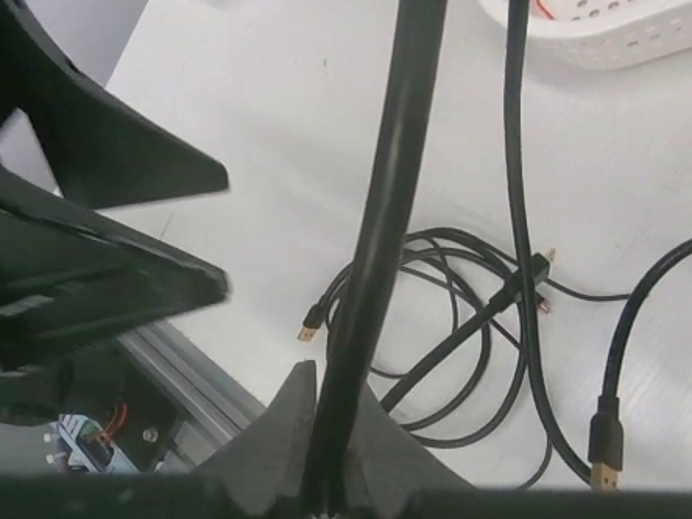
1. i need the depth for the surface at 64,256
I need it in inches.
7.2
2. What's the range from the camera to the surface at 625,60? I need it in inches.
15.1
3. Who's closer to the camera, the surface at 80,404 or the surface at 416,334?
surface at 416,334
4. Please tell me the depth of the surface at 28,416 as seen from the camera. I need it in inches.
18.3
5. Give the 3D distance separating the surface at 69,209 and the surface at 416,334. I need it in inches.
11.4
